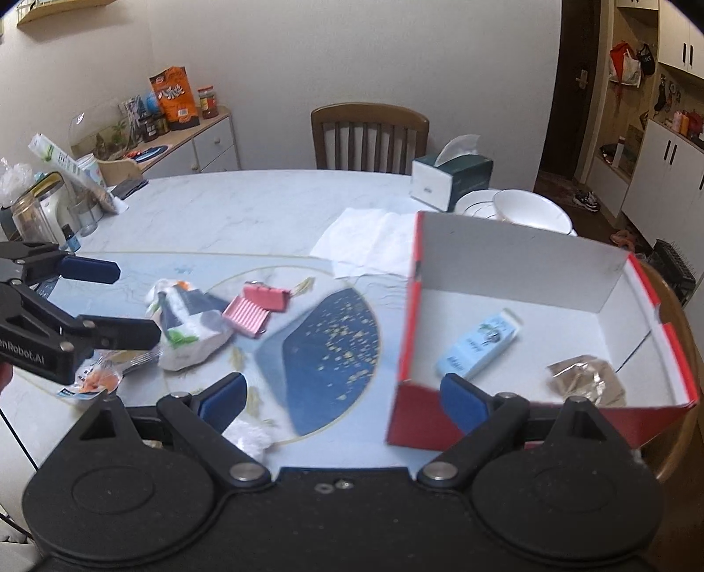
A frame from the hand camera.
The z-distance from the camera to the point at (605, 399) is 22.3 centimeters.
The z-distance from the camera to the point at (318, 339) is 35.2 centimeters.
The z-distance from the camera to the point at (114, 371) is 30.9 centimeters.
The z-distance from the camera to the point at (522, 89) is 90.4 centimeters.
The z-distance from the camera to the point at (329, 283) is 41.3 centimeters.
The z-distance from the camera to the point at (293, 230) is 50.2 centimeters.
